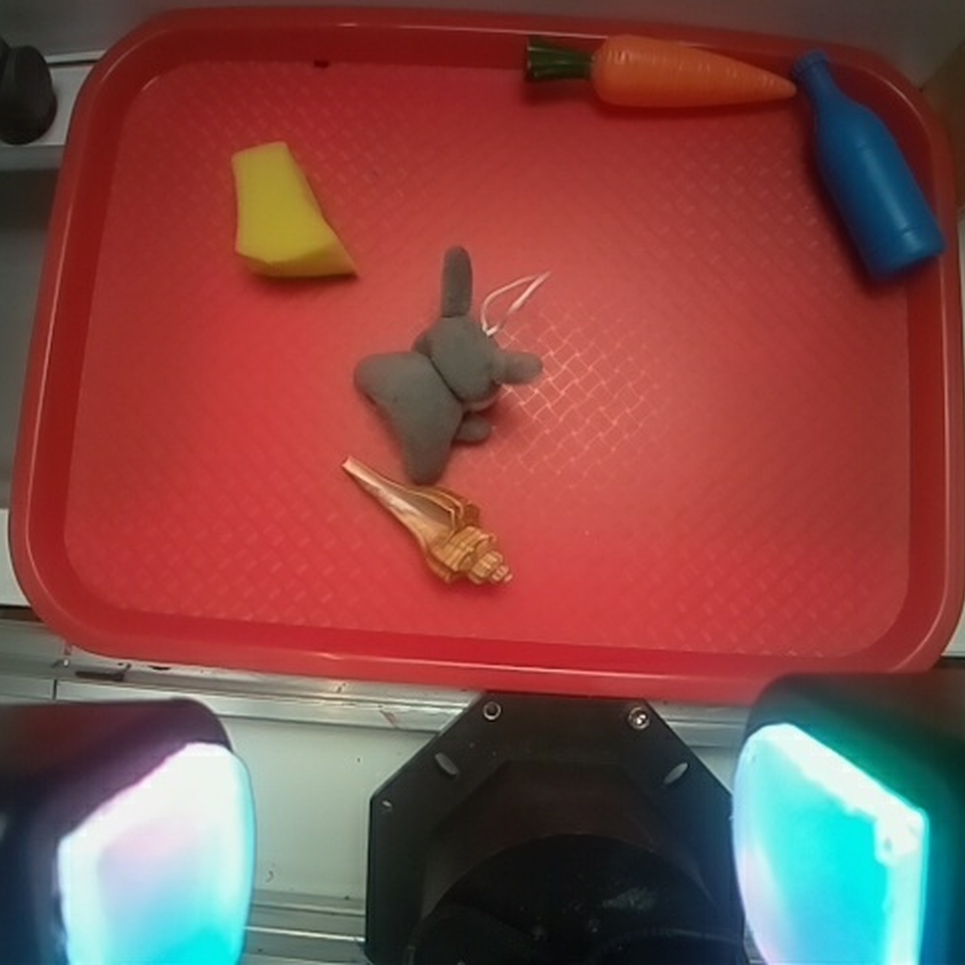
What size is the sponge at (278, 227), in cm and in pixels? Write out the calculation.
Physical span ≈ 6.1 cm
Edge pixels: (237, 154), (307, 278)
Span in pixels = √((307 - 237)² + (278 - 154)²) = 142 px
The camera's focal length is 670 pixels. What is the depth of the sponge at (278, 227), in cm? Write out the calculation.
Distance = focal length · physical span / span in pixels = 670 · 6.1 / 142 = 28.8 cm
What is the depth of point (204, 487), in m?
0.29
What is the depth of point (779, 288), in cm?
29.7
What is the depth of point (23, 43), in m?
0.32
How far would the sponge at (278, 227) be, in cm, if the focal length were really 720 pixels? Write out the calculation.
Distance = focal length · physical span / span in pixels = 720 · 6.1 / 142 = 30.9 cm
